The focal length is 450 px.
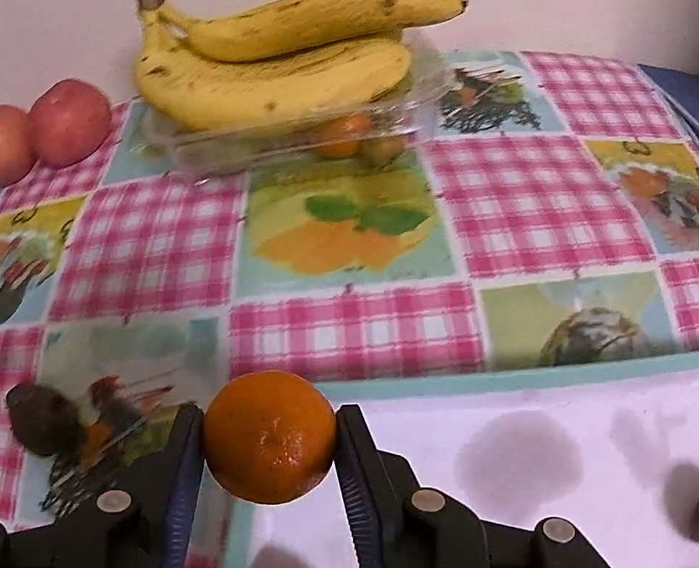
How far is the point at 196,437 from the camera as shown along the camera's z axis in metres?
0.10

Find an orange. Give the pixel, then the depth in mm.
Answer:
(271, 437), 100 mm

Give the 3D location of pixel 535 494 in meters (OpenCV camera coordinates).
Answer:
(0.084, 0.087, 0.165)

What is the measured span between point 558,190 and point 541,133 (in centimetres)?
6.5

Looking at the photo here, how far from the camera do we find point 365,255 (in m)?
0.23

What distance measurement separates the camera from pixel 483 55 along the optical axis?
0.35 m

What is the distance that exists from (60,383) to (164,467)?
175 millimetres

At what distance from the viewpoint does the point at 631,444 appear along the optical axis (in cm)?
17.1

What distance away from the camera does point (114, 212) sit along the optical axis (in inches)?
10.89

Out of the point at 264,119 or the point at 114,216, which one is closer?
the point at 264,119

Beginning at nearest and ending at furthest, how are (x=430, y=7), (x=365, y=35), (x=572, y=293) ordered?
(x=572, y=293) < (x=430, y=7) < (x=365, y=35)

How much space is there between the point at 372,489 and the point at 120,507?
0.161ft

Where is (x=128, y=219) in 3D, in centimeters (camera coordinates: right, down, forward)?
(-14.5, -4.4, 26.9)

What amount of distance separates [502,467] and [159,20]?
31.0 centimetres

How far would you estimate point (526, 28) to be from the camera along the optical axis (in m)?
0.34

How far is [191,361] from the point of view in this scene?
0.691 ft

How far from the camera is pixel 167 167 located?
304mm

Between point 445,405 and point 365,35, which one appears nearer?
point 445,405
